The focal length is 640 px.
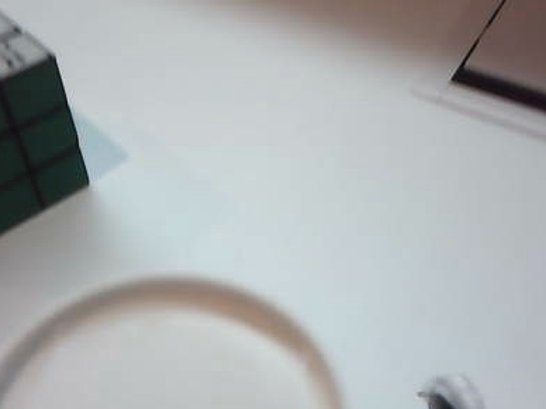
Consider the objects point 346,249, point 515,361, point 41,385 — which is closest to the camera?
point 41,385

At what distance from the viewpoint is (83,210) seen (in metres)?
0.224

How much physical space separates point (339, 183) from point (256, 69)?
7.5 cm

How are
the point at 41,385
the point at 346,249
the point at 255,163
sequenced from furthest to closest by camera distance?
1. the point at 255,163
2. the point at 346,249
3. the point at 41,385

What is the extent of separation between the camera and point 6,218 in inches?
8.38

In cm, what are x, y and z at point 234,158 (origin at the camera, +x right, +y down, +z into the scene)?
(-1.5, -1.8, 24.2)

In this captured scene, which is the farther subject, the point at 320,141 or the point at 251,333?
the point at 320,141

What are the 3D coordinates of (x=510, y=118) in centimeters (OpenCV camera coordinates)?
(9.6, -3.5, 25.8)

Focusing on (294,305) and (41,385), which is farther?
(294,305)

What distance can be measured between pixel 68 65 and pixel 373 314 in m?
0.174

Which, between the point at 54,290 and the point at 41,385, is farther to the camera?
the point at 54,290

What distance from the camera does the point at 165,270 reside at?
0.682ft

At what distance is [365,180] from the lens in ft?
0.771

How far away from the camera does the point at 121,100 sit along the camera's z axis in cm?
26.3

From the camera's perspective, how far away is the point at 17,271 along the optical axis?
207 millimetres

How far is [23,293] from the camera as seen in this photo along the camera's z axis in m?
0.202

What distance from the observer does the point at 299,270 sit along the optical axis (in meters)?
0.209

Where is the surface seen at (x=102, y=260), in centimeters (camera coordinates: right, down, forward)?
(-5.6, 1.8, 21.0)

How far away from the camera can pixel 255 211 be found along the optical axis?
0.225m

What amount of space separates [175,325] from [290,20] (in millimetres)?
233

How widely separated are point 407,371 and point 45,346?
11.8cm

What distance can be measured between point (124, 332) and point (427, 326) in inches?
4.75

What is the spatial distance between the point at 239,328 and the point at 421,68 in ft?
0.689
